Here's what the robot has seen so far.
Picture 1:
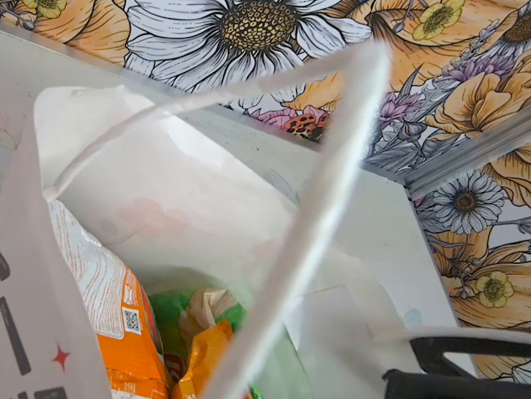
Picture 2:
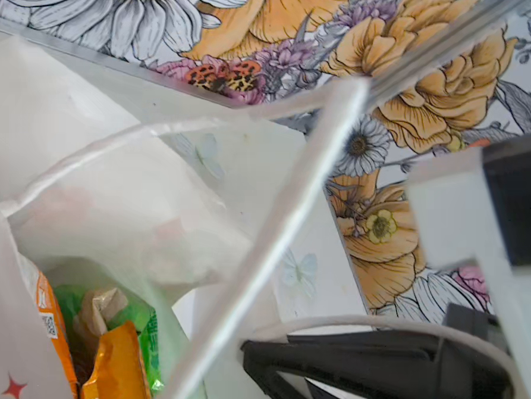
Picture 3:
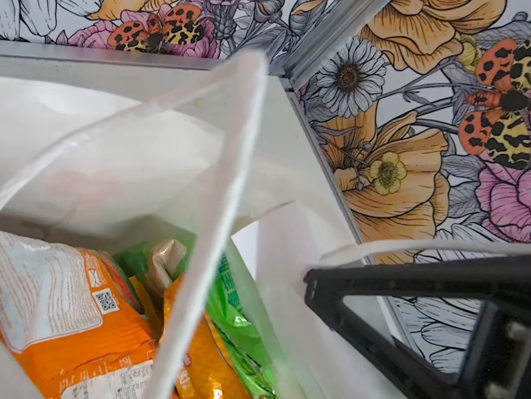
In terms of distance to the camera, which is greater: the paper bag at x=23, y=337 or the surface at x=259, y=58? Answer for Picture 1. the surface at x=259, y=58
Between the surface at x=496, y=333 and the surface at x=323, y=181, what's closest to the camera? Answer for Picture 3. the surface at x=496, y=333
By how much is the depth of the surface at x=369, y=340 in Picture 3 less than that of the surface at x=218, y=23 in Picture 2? 43.9 centimetres
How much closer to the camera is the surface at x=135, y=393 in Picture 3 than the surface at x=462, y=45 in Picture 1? 55.1 centimetres
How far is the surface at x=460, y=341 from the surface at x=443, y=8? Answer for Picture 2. 72.6 centimetres
